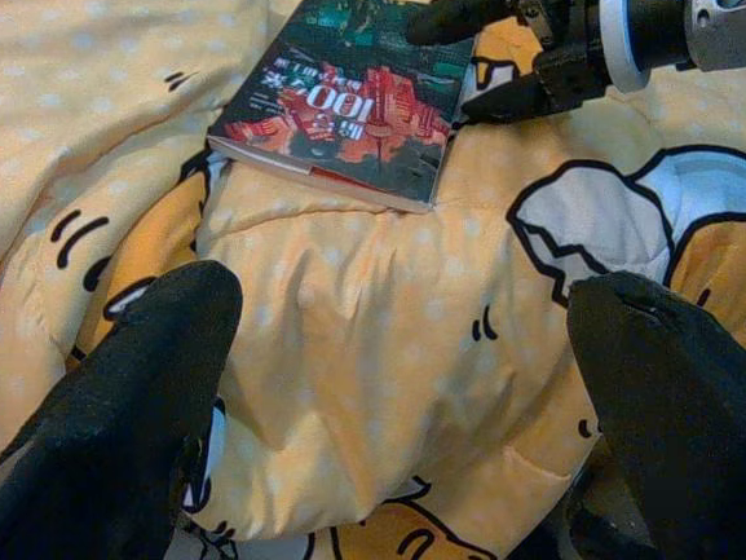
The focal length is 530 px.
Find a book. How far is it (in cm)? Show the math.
Location: (344, 95)
Opposite edges: (261, 61), (456, 120)
Size in the image = sqrt((456 - 261)**2 + (120 - 61)**2) = 204 px
Actual size ~ 13.5 cm
Depth = focal length * actual size / size in the image = 530 * 13.5 / 204 = 35.1 cm
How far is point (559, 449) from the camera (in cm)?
36.0
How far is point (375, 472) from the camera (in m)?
0.31
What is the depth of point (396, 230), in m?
0.30
